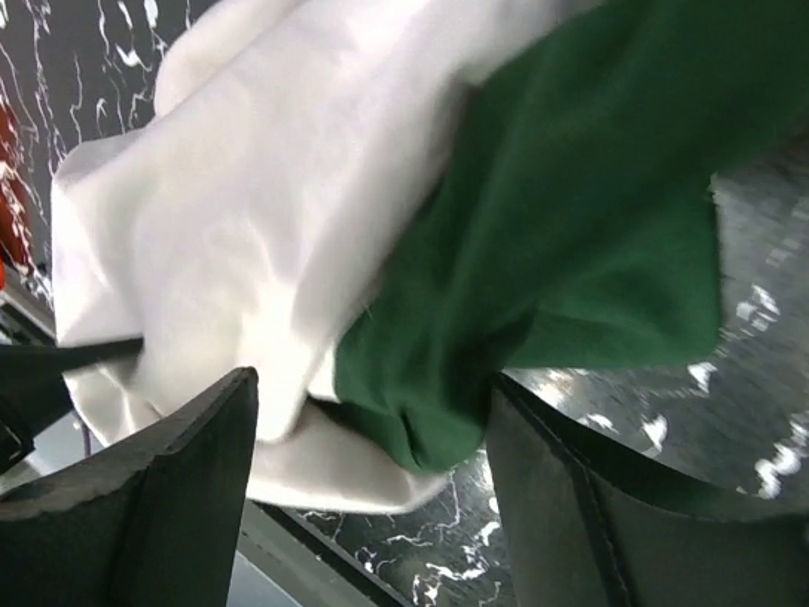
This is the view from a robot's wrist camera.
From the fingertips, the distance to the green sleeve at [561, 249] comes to 6 cm.
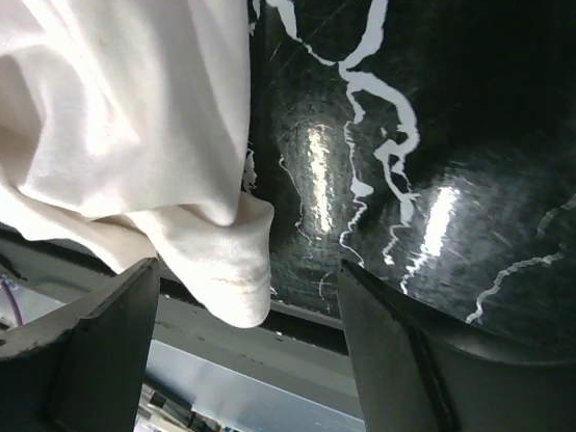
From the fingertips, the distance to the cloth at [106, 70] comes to 8 cm.
